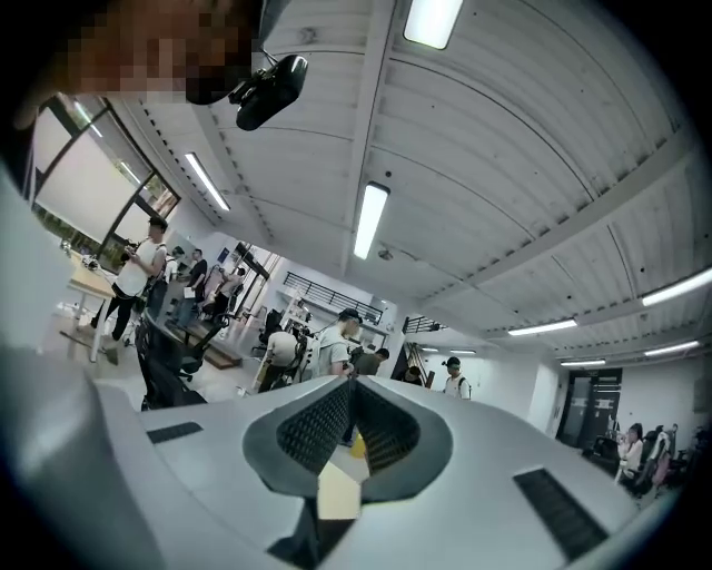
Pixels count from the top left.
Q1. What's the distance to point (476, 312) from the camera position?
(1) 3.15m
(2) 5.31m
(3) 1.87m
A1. (1)

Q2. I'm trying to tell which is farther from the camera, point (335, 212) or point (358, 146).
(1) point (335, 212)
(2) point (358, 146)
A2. (1)

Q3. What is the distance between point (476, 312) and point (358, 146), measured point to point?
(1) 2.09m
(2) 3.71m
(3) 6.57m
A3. (2)

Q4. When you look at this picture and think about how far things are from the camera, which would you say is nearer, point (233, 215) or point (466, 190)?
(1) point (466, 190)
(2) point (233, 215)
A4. (1)

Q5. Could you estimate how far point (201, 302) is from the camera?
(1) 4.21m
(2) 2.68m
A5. (1)

